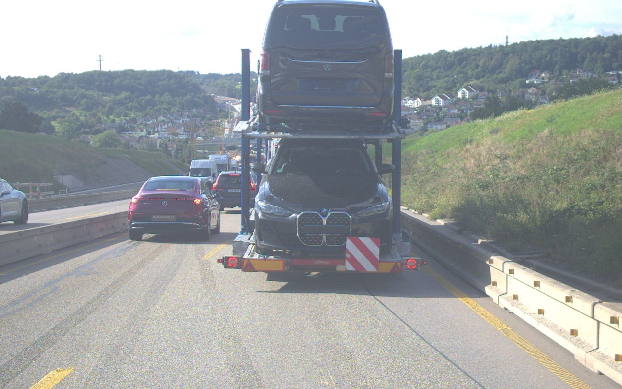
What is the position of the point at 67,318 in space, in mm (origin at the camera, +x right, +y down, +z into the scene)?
(-2535, 1331, 11641)

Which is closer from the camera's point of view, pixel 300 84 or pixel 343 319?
pixel 343 319

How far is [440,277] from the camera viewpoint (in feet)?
53.8

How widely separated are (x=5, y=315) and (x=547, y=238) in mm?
11353

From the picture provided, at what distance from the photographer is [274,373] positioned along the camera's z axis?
8527 millimetres

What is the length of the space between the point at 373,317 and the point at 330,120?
12.5 feet

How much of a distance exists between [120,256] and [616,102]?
1763 inches

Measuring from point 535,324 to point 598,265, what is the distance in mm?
5832

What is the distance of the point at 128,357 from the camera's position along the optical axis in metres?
9.22

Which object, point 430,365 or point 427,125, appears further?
point 427,125

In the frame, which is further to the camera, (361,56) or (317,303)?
(361,56)

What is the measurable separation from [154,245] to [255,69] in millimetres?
6697

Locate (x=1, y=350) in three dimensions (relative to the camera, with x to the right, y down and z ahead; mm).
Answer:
(-2605, 1347, 9399)

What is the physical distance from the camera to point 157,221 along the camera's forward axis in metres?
23.9

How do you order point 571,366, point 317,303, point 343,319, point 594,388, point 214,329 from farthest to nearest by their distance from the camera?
point 317,303, point 343,319, point 214,329, point 571,366, point 594,388

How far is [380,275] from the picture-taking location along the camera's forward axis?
13.9 metres

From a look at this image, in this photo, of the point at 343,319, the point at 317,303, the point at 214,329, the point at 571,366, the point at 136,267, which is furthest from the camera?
the point at 136,267

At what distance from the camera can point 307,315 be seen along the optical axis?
12055mm

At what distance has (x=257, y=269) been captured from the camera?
14.0 meters

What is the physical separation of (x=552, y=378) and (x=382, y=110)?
665cm

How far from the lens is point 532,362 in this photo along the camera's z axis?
899 centimetres

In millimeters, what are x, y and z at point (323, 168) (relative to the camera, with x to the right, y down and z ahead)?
(192, -286, 14640)

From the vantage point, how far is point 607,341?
8.63 meters
